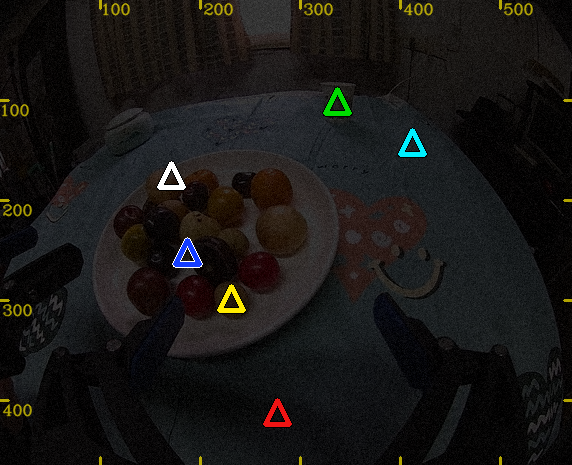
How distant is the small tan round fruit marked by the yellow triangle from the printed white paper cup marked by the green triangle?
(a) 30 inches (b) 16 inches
b

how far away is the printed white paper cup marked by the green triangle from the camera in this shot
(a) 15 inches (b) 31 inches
a

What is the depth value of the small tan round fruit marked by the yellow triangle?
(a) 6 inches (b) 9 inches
a

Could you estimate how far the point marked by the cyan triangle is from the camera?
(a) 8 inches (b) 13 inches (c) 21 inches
b

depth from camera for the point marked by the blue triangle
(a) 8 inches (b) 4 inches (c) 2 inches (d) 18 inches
a

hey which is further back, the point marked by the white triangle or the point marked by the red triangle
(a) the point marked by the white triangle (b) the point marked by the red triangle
a

